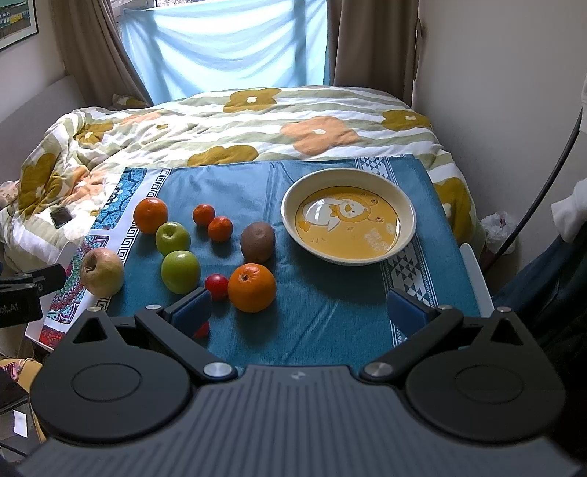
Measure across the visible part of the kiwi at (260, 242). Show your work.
Actual size ≈ 4.8 cm
Endpoints: (240, 242), (274, 242)
Apparent size = 274 - 240 = 34 px
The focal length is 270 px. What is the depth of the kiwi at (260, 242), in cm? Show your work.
Distance = focal length * actual size / apparent size = 270 * 4.8 / 34 = 38.1 cm
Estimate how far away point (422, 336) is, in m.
0.070
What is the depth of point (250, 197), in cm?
47.7
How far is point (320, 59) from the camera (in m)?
1.504
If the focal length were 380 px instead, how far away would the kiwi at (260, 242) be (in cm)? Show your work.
Distance = focal length * actual size / apparent size = 380 * 4.8 / 34 = 53.6 cm
